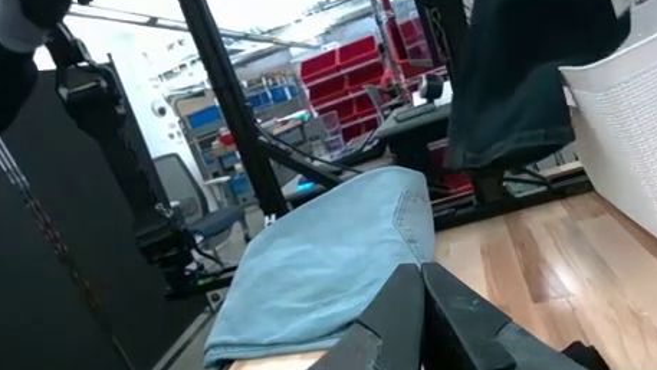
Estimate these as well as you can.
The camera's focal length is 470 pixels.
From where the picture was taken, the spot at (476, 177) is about 30.3 inches away.
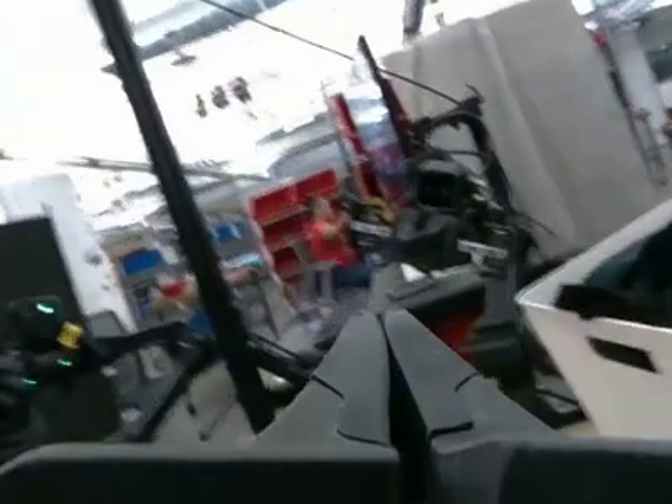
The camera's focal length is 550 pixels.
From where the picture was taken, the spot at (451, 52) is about 87.8 inches away.
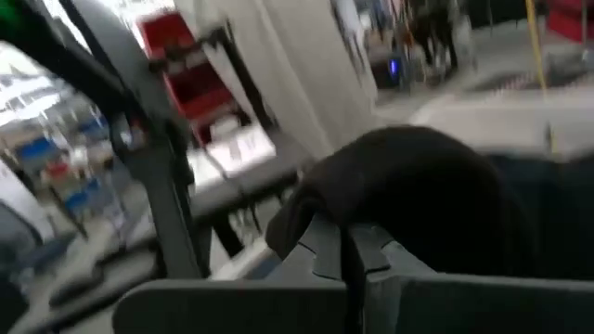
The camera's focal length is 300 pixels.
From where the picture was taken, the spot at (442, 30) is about 147.6 inches away.
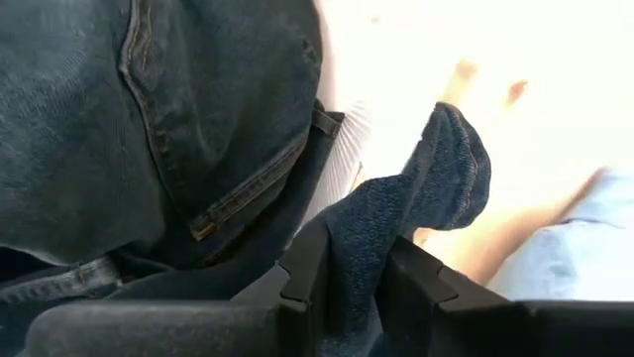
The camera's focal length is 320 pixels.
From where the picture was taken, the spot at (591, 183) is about 11.2 inches away.
